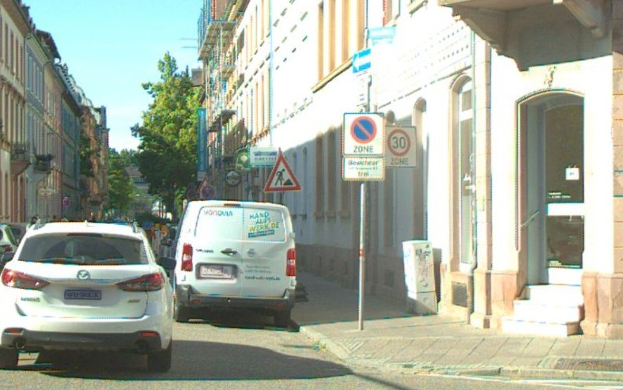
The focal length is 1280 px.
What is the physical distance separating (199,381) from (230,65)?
49.2 metres

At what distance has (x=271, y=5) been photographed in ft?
155

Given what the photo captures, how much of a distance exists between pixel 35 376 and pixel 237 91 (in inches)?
2097

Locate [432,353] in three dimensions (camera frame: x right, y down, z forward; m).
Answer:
(1.45, 1.81, 15.47)

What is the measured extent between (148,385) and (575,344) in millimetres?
6061

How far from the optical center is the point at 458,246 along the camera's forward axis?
20.3 metres

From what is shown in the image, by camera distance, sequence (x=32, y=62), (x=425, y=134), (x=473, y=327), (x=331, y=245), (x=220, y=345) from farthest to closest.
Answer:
(x=32, y=62) → (x=331, y=245) → (x=425, y=134) → (x=473, y=327) → (x=220, y=345)

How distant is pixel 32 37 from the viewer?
2926 inches

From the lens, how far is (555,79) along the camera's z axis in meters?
17.1

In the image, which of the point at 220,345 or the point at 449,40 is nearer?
the point at 220,345

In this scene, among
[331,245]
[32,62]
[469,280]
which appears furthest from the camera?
[32,62]

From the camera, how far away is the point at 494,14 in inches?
689

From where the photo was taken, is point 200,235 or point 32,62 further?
point 32,62

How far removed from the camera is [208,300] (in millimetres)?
19428

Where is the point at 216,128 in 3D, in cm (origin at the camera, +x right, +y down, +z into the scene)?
(-549, -364, 7338)

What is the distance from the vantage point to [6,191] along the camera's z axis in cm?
6268

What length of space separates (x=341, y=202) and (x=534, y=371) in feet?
59.5

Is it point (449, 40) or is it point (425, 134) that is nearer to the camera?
point (449, 40)

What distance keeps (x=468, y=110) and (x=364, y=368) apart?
6760mm

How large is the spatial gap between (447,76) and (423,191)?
2893 mm

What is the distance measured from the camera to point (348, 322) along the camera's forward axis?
63.2 ft

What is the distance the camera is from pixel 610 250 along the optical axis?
53.8 feet

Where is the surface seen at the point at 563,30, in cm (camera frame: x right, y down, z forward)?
(327, -204, 1696)
